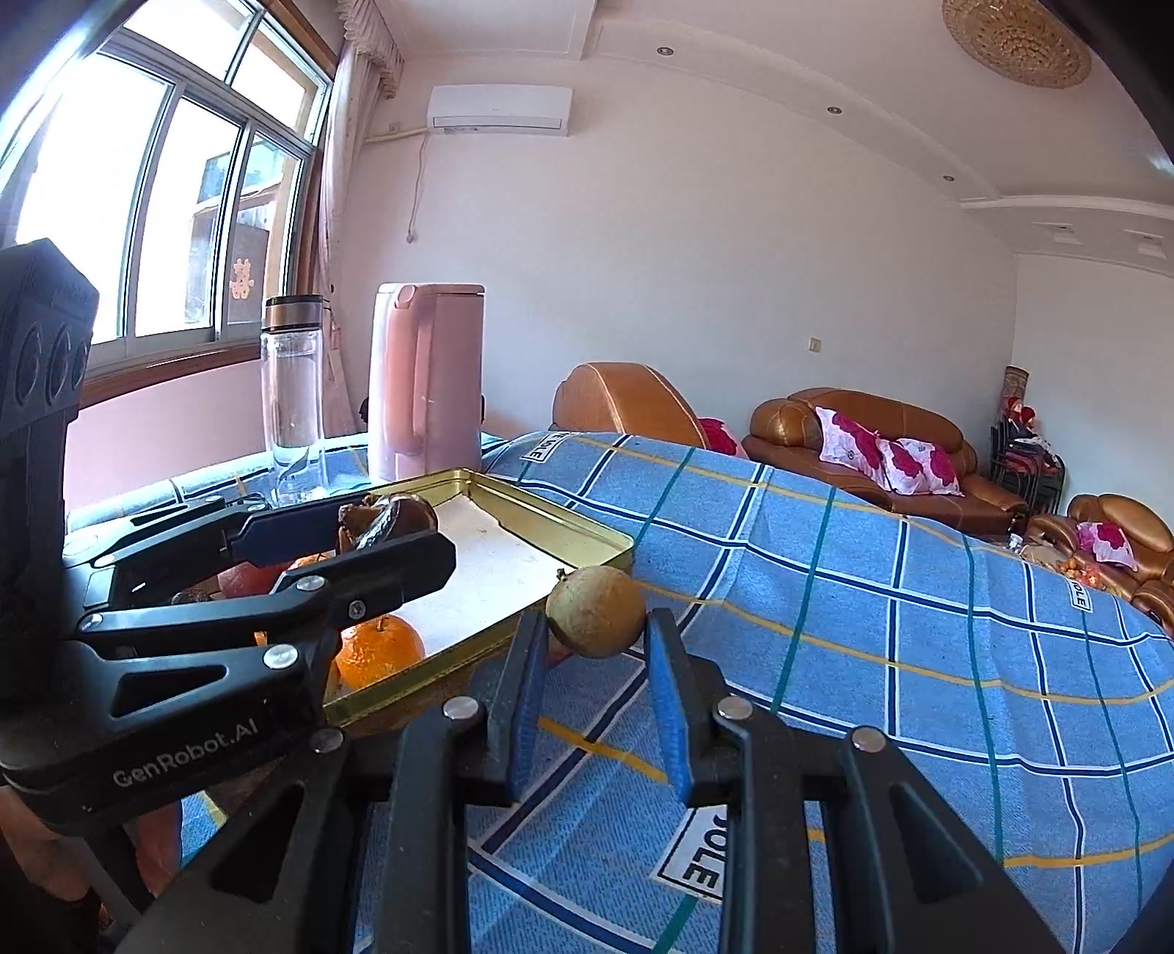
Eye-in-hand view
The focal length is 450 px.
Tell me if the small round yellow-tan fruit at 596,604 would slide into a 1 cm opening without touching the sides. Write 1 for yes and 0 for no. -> 0
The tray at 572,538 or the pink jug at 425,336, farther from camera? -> The pink jug is deeper.
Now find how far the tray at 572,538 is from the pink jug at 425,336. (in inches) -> About 9 in.
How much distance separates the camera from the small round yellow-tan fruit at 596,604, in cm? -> It's 11 cm away.
